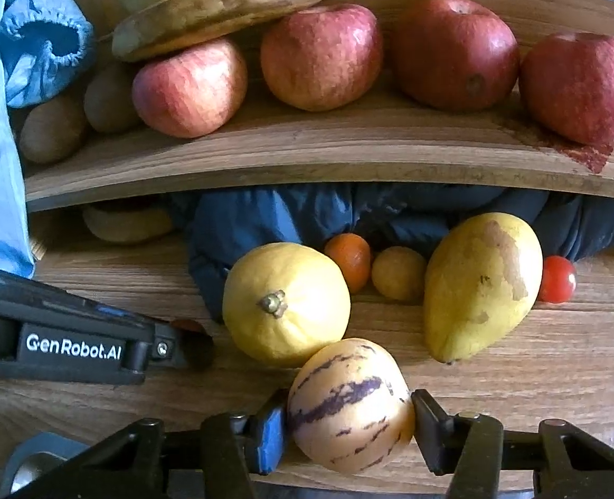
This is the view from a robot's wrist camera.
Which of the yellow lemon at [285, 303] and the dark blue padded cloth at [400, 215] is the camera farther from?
dark blue padded cloth
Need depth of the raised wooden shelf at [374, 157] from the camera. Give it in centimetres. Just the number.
18
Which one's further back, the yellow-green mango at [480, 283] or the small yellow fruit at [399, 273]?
small yellow fruit
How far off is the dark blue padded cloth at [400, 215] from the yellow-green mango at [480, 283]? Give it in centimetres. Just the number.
7
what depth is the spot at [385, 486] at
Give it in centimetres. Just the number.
14
